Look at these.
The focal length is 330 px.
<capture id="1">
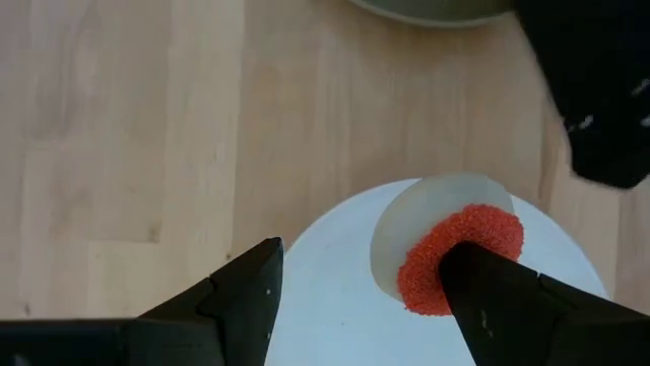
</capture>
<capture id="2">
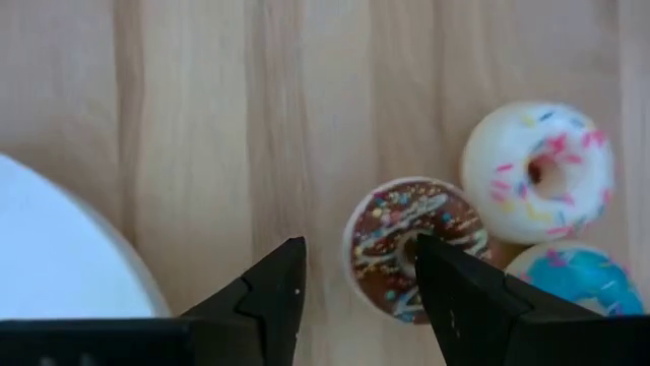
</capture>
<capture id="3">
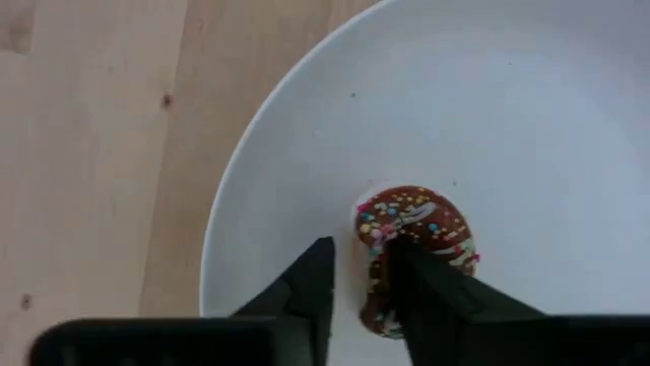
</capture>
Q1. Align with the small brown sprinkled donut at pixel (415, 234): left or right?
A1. right

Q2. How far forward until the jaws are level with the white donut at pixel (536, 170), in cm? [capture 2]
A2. 1.2

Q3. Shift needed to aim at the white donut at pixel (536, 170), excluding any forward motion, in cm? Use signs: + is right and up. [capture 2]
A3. (6.2, 2.2)

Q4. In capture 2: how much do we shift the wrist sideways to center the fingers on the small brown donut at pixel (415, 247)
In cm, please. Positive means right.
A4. 1.9

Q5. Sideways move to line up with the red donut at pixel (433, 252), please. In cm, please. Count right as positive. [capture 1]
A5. 2.2

